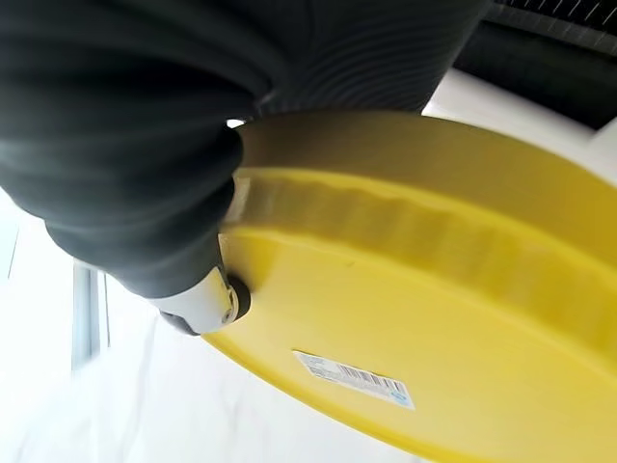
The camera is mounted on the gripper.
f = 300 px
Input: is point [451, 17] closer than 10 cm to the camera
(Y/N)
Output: Y.
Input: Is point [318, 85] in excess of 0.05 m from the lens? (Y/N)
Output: Y.
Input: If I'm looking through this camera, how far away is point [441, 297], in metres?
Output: Looks like 0.08 m.
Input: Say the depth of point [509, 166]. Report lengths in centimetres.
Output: That's 6 cm.
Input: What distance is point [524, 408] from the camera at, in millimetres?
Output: I'd estimate 104 mm.
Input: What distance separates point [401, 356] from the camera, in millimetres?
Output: Maybe 115 mm.
